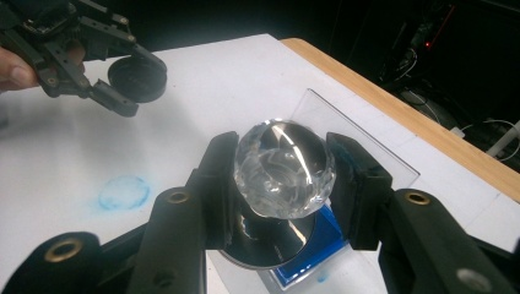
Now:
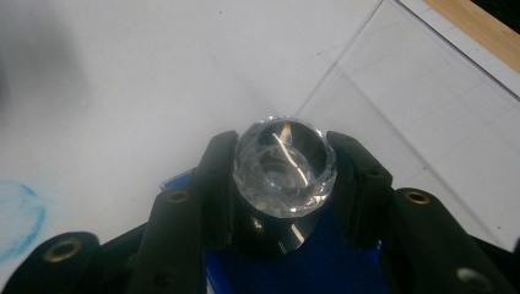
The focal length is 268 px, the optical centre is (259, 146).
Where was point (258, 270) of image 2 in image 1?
hidden
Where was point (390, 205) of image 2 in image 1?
on the gripper
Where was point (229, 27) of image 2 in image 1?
[239, 105]
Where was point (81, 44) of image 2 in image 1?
[158, 113]
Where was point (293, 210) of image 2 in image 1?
moved
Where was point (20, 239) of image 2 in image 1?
[139, 200]
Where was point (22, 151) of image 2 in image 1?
[134, 162]
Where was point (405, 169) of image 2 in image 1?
hidden
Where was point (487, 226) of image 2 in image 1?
hidden
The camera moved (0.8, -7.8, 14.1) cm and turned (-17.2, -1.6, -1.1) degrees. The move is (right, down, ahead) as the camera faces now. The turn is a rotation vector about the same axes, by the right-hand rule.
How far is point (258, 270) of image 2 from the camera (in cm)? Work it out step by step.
Same point in image 1: hidden, so can't triangulate
Depth by eye ≈ 12.0 cm
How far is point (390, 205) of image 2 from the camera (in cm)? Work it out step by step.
Same point in image 1: it moves with the camera, so can't triangulate
Depth by eye ≈ 7.1 cm
